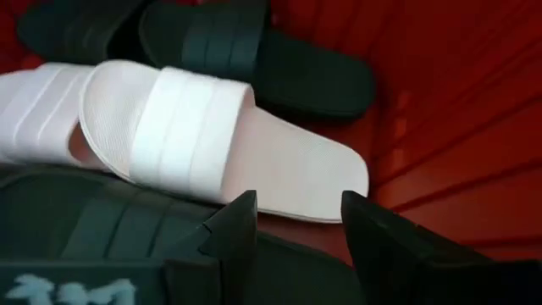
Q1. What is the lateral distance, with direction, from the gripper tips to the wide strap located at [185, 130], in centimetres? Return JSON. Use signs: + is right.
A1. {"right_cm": -7.1}

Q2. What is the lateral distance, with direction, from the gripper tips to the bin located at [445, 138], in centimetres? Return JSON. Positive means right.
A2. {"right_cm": 12.0}

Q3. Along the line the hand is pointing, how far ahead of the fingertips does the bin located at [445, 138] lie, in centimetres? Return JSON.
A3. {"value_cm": 10.1}

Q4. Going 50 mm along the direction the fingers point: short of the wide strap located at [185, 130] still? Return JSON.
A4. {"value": true}

